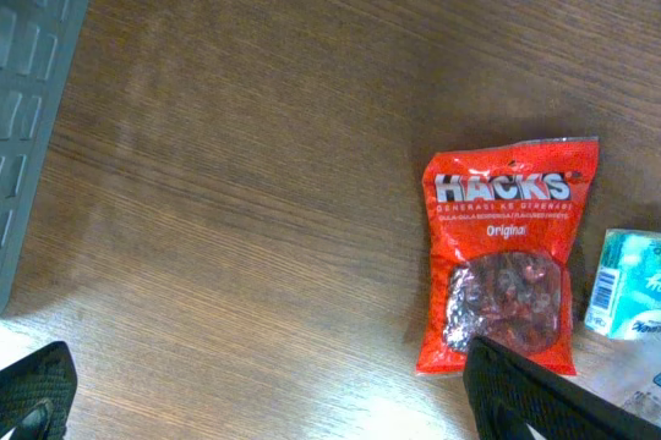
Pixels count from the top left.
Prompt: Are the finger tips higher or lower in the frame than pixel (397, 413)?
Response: In the frame, the finger tips appear higher than pixel (397, 413).

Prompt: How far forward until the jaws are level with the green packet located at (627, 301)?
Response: For the fingertips to be even with the green packet located at (627, 301), the arm must advance 0.147 m.

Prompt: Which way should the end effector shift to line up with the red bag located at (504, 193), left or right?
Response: Relative to the end effector, the red bag located at (504, 193) falls on the right.

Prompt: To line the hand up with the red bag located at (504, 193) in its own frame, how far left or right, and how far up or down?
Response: To center the red bag located at (504, 193) on the tool axis, the gripper moves 0.153 m to the right and 0.026 m down.

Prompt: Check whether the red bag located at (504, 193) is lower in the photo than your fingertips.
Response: No.

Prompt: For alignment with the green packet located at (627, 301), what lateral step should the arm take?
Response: The lateral shift required before the jaws line up with the green packet located at (627, 301) is 0.243 m to the right.

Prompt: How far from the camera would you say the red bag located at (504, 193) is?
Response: The z-distance from the camera to the red bag located at (504, 193) is 0.259 m.

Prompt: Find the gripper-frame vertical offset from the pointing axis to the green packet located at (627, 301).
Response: The up/down move of the end effector in its own frame that lines it up with the green packet located at (627, 301) is 0.096 m down.

